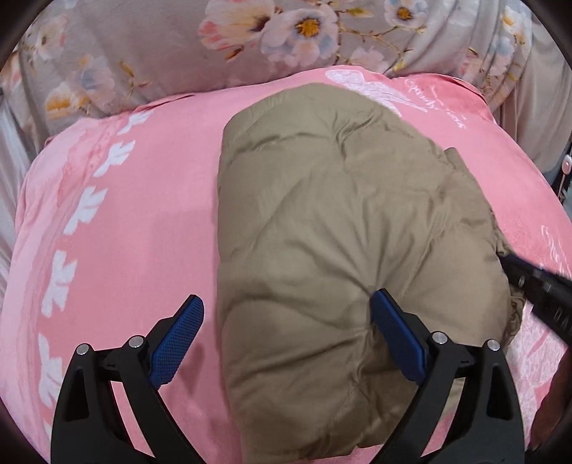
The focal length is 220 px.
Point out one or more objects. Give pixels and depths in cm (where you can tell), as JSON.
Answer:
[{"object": "pink blanket", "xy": [143, 228], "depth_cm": 23.9}, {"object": "grey floral sheet", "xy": [179, 50]}, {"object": "tan quilted puffer jacket", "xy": [343, 228], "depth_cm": 12.2}]

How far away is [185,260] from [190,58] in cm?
50.1

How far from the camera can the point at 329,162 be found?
14.5cm

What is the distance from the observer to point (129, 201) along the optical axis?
27.7 centimetres

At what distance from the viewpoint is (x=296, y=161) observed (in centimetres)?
14.7

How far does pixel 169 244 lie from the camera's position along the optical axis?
0.727 ft

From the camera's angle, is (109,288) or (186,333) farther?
(109,288)

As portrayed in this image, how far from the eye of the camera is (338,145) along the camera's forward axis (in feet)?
0.524

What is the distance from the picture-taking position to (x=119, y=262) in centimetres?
21.1

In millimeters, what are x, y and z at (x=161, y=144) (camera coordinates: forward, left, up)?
(360, 246, 174)

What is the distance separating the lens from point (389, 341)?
0.082 meters

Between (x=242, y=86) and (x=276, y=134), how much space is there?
490mm

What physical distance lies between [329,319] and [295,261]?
0.036 m

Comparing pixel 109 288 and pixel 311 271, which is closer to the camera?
pixel 311 271

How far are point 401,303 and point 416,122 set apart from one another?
0.409 metres

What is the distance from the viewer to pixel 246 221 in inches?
5.35

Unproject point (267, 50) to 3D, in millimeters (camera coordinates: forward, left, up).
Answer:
(410, 46, 453)
